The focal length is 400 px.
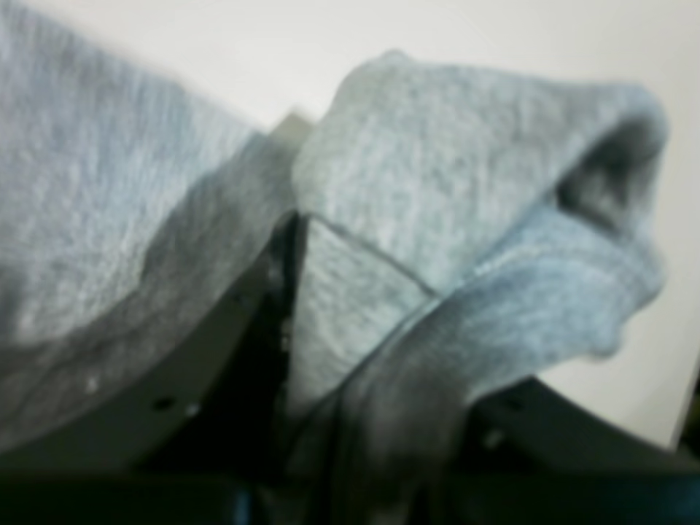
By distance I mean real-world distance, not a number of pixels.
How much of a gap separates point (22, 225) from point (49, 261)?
1.4 centimetres

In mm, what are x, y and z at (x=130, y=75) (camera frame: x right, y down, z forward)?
(-77, -66, 143)

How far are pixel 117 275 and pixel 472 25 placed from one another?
218 mm

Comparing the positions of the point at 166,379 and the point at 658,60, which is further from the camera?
the point at 658,60

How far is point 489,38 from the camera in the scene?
0.228 metres

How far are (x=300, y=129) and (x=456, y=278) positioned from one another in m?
0.119

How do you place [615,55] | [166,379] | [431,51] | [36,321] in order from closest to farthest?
[166,379]
[36,321]
[431,51]
[615,55]

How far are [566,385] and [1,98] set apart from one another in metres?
0.360

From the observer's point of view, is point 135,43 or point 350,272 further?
point 135,43

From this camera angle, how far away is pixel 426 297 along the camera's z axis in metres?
0.082

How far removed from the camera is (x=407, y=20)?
0.199 metres

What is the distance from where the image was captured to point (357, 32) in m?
0.185

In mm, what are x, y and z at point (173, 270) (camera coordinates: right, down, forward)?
(-62, 3, 144)

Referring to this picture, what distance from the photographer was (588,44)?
0.913 ft

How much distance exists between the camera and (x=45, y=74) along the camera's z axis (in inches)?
5.23

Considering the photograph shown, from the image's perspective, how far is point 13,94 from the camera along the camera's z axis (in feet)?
0.425

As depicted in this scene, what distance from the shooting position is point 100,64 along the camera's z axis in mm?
139

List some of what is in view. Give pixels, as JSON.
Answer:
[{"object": "cloth", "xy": [442, 168]}]
